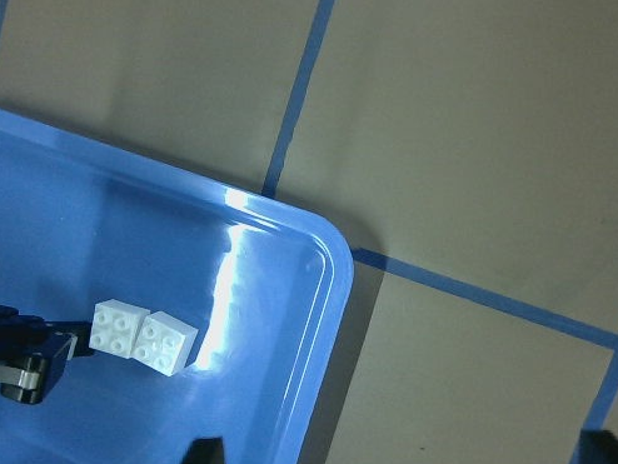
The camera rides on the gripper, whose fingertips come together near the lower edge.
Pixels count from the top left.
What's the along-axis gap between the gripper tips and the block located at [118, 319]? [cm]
Roughly 23.6 centimetres

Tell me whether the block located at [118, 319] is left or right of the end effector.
Left

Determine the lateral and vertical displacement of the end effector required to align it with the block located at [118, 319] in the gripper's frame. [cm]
Left: 17.5 centimetres and down: 2.5 centimetres

